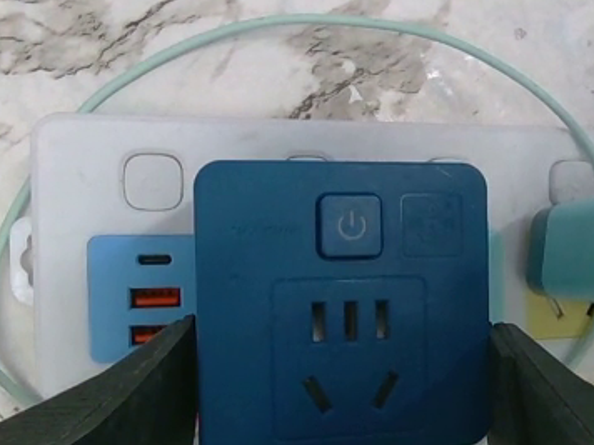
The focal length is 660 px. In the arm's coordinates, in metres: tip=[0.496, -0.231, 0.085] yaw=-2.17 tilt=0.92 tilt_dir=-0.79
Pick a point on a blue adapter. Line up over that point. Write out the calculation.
Blue adapter: pixel (341, 332)
Going straight down, the gripper lands at: (348, 339)
Error right in the image ~ -0.006 m
Error up in the image ~ 0.005 m
Image right, in the arm's axes = (cos(yaw), sin(yaw)) = (cos(-2.17), sin(-2.17)) = (-0.564, -0.826)
Image up, in the arm's axes = (-sin(yaw), cos(yaw)) = (0.826, -0.564)
Move = error right * image right + error up * image up = -0.006 * (-0.564, -0.826) + 0.005 * (0.826, -0.564) = (0.008, 0.002) m
Goal = tip + move = (0.496, -0.231) + (0.008, 0.002) = (0.504, -0.229) m
Length of the move = sqrt(0.008**2 + 0.002**2) = 0.008 m
Lined up already (within 0.02 m)? 0.008 < 0.02, so yes
